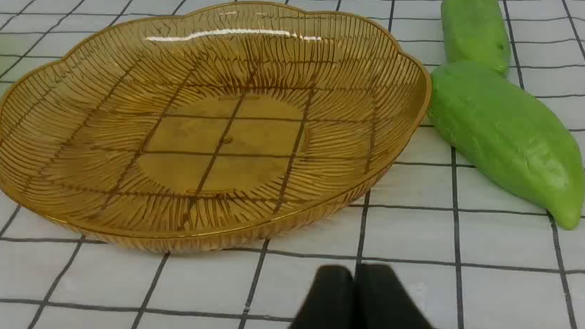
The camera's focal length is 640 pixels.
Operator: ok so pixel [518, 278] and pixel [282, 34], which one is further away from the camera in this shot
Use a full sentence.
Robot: Seen from the camera, of pixel [518, 278] and pixel [282, 34] the further one is pixel [282, 34].
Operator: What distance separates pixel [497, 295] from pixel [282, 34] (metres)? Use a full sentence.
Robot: The distance from pixel [497, 295] to pixel [282, 34] is 0.260m.
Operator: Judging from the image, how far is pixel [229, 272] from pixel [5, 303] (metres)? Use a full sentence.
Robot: The distance from pixel [229, 272] to pixel [5, 303] is 0.106m.
